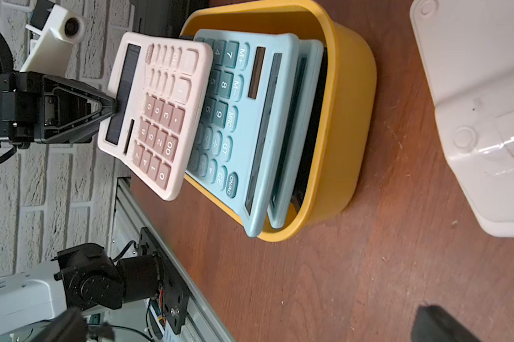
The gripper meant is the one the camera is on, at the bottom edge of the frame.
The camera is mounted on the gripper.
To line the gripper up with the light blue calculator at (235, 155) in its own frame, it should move 1.5 centimetres left and 3.1 centimetres down.
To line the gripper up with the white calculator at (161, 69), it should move 8.1 centimetres left and 0.6 centimetres up.
